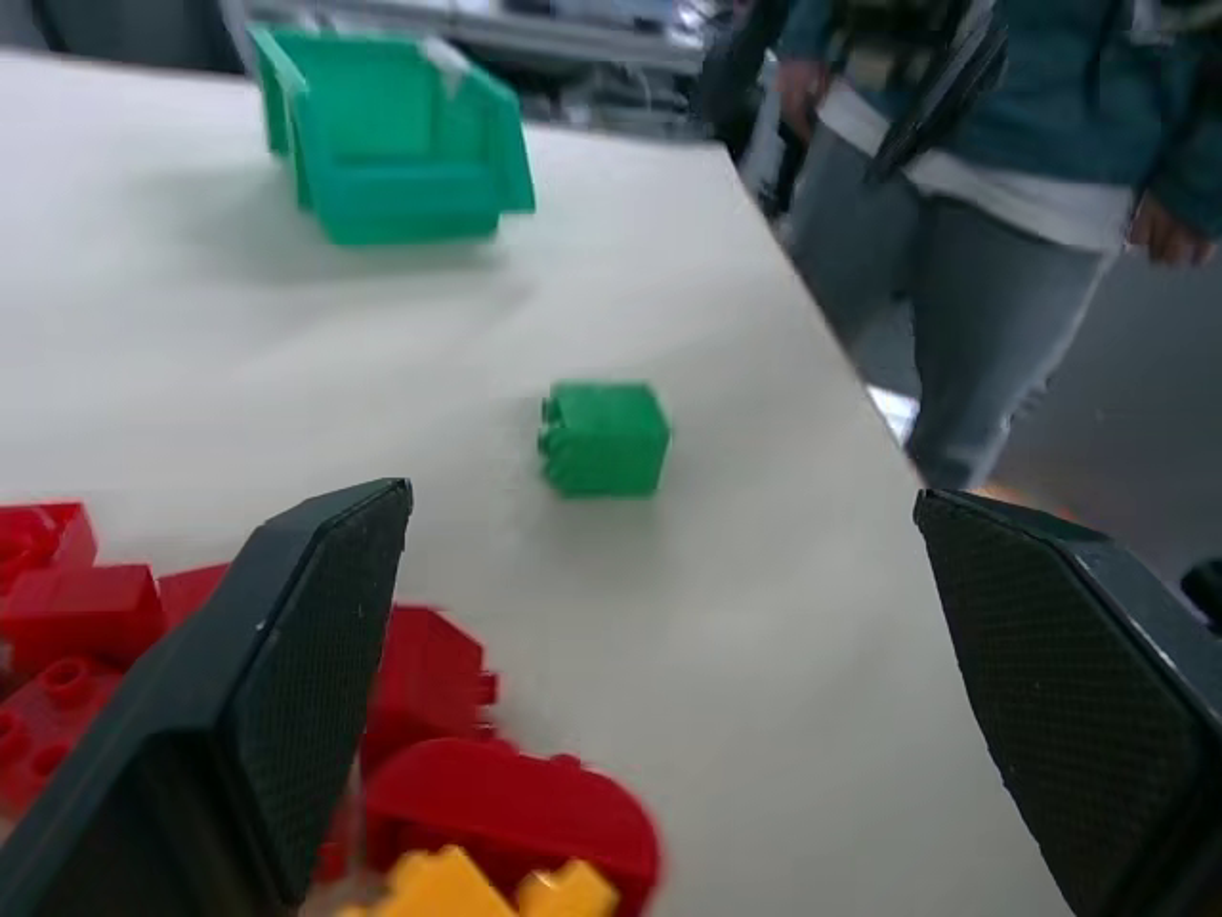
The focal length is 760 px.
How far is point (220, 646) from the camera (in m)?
0.061
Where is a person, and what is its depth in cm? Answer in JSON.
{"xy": [993, 213], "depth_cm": 81.2}
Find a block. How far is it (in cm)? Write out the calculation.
Location: (606, 438)
Endpoints: (537, 439), (669, 439)
Span in the image = 669 − 537 = 132 px
Actual span ≈ 4.8 cm
Distance from the camera = focal length × actual span / span in the image = 760 × 4.8 / 132 = 27.6 cm
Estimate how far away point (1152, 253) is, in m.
0.802
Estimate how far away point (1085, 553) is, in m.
0.074
